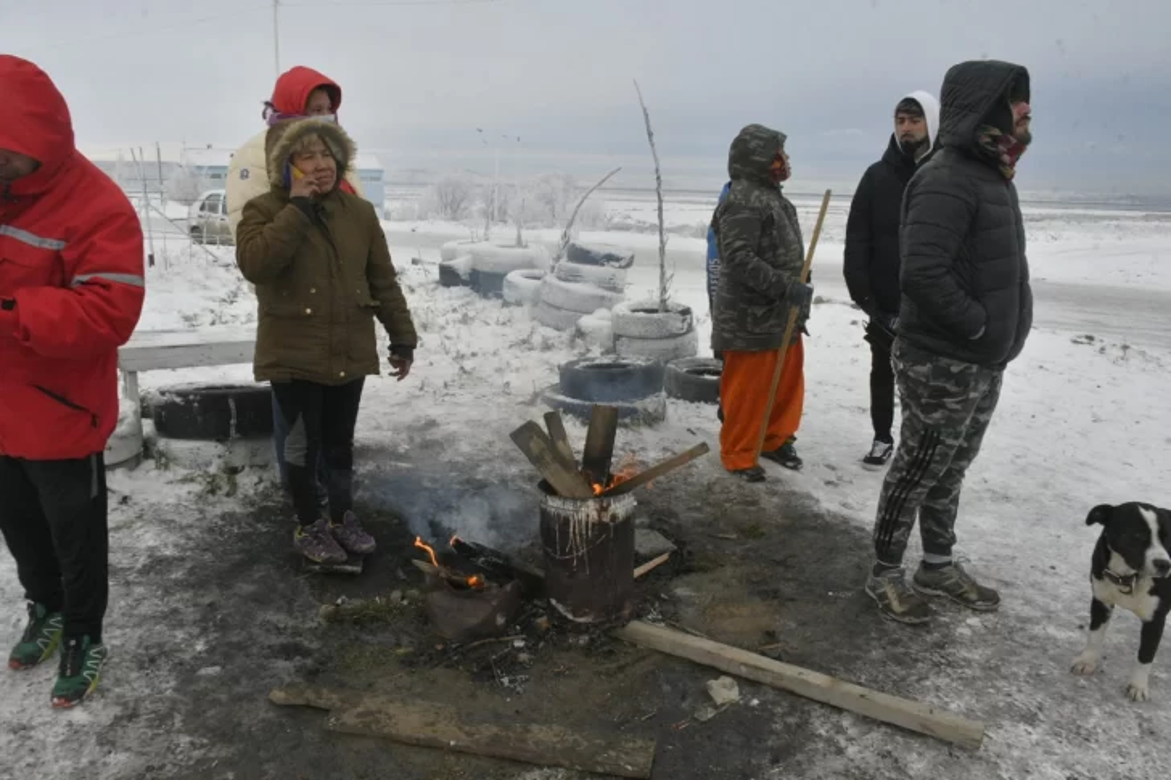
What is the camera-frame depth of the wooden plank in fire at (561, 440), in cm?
395.7
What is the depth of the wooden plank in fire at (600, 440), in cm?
379.3
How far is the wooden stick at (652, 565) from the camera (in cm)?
423.8
